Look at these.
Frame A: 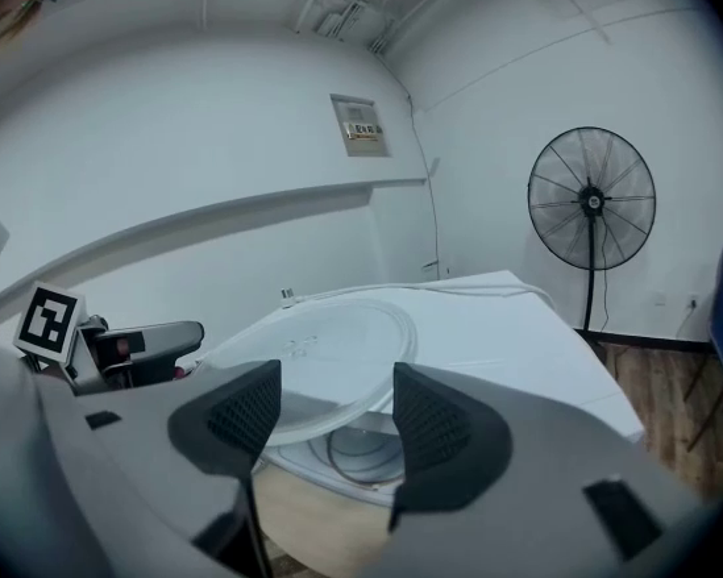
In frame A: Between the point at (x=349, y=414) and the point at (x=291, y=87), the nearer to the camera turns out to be the point at (x=349, y=414).
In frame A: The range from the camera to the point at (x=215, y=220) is 90.8 cm.
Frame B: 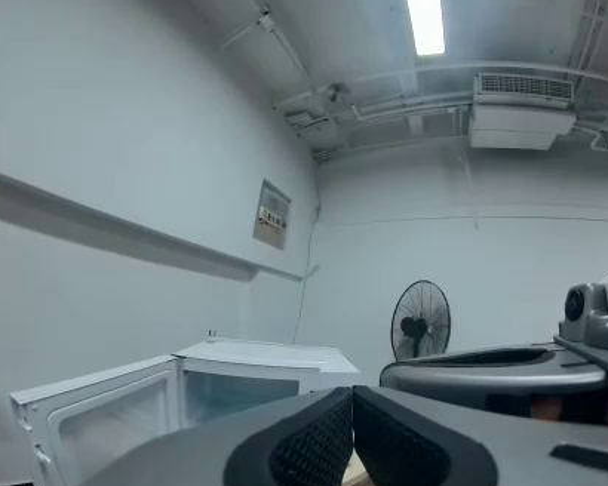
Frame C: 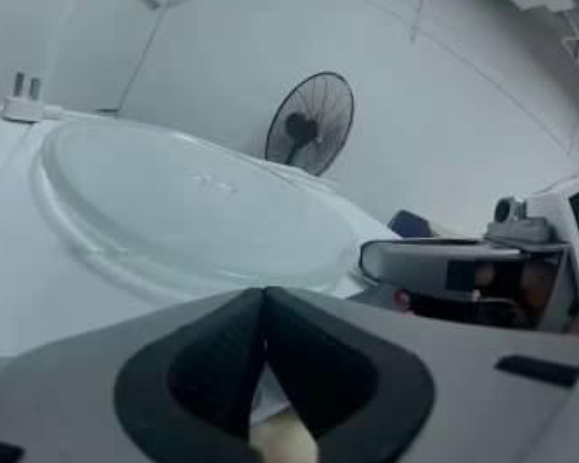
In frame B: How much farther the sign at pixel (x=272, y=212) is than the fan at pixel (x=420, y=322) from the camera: 53.0 cm.
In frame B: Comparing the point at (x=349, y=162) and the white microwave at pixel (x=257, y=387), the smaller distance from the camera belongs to the white microwave at pixel (x=257, y=387).
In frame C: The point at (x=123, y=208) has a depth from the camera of 13.4 cm.
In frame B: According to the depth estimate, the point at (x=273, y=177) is 209.6 cm from the camera.
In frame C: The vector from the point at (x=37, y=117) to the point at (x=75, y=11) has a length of 126.5 cm.
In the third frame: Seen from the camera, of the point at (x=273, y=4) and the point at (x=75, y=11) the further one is the point at (x=273, y=4).
